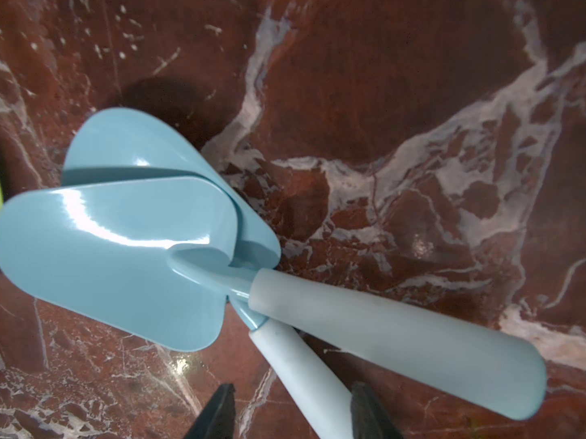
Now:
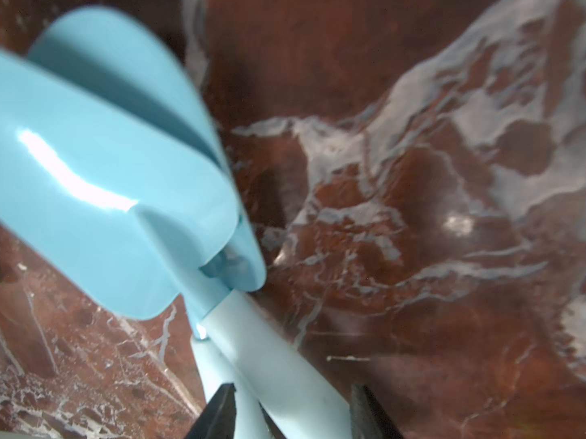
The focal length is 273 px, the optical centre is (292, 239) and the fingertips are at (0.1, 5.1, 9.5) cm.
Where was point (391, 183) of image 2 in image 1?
[389, 214]
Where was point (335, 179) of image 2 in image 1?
[349, 207]
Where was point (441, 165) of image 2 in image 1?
[426, 205]
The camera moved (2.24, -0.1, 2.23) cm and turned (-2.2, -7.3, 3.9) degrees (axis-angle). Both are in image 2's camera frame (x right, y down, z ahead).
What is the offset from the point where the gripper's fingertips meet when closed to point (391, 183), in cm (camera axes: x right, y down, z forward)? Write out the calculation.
Same point in image 1: (389, 214)
Lens distortion: small
With the camera's turn undone = (389, 214) rotated by (2.2, 7.3, -3.9) degrees = (428, 193)
Parallax in x = 428 − 391 = 37 px
Pixels from centre = 428 − 292 = 136 px
Depth = (focal length × move right − pixels from centre × move ahead) ÷ parallax = (273 × 2.24 − 136 × 2.23) ÷ 37 = (611.52 − 303.28) ÷ 37 = 308.24 ÷ 37 = 8.3 cm
Right of the camera = (x − centre x) × depth ÷ focal length = (391 − 292) × 8.3 ÷ 273 = 3.0 cm
Down from the camera = (y − centre y) × depth ÷ focal length = (183 − 239) × 8.3 ÷ 273 = -1.7 cm
From the fingertips = (right, down, depth) − fingertips = (3.0, -1.7, 8.3) − (0.1, 5.1, 9.5) = (2.9, -6.8, -1.2) cm
Between the fingers? no
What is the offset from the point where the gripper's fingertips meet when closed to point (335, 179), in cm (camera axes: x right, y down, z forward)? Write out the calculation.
Same point in image 1: (349, 207)
Lens distortion: small
With the camera's turn undone = (349, 207) rotated by (2.2, 7.3, -3.9) degrees = (384, 190)
Parallax in x = 384 − 335 = 49 px
Pixels from centre = 384 − 292 = 92 px
Depth = (focal length × move right − pixels from centre × move ahead) ÷ parallax = (273 × 2.24 − 92 × 2.23) ÷ 49 = (611.52 − 205.16) ÷ 49 = 406.36 ÷ 49 = 8.3 cm
Right of the camera = (x − centre x) × depth ÷ focal length = (335 − 292) × 8.3 ÷ 273 = 1.3 cm
Down from the camera = (y − centre y) × depth ÷ focal length = (179 − 239) × 8.3 ÷ 273 = -1.8 cm
From the fingertips = (right, down, depth) − fingertips = (1.3, -1.8, 8.3) − (0.1, 5.1, 9.5) = (1.2, -6.9, -1.2) cm
Between the fingers? no
